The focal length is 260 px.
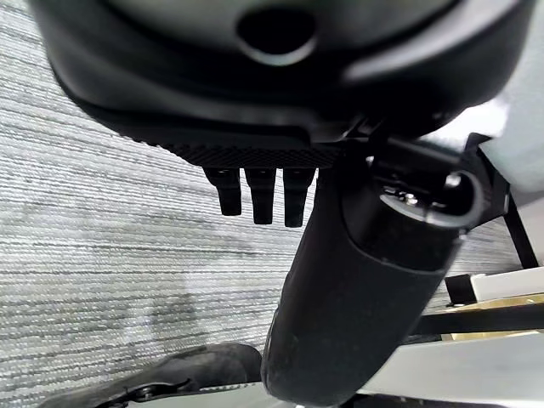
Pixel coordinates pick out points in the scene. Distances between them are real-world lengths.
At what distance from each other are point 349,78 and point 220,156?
0.123 feet

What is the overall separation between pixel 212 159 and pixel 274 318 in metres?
0.053

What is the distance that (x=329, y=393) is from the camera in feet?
0.270

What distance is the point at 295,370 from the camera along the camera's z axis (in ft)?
0.262

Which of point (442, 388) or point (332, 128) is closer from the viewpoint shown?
point (332, 128)

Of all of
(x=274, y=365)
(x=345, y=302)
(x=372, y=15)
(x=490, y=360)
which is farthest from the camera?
(x=490, y=360)

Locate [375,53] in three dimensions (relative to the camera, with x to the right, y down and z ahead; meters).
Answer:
(0.014, -0.026, 0.041)

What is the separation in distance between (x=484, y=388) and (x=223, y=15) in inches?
6.18

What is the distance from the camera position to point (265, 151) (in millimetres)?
64

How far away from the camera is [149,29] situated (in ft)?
0.124

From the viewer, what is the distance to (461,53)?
4.0cm

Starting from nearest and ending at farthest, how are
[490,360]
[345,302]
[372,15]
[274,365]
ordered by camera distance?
1. [372,15]
2. [345,302]
3. [274,365]
4. [490,360]

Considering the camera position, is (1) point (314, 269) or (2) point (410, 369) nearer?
(1) point (314, 269)

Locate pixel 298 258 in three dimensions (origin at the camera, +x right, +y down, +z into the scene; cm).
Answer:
(0.4, 1.2, 7.0)

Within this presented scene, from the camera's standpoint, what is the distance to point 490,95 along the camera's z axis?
0.155 feet

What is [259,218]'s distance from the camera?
201 mm

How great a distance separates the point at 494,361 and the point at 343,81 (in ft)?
0.513

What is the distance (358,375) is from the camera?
0.075 metres

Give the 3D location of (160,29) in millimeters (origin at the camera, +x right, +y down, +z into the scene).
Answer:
(-18, -27, 38)

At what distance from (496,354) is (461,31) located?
0.526ft

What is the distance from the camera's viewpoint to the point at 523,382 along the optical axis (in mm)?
108

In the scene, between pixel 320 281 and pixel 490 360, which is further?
pixel 490 360
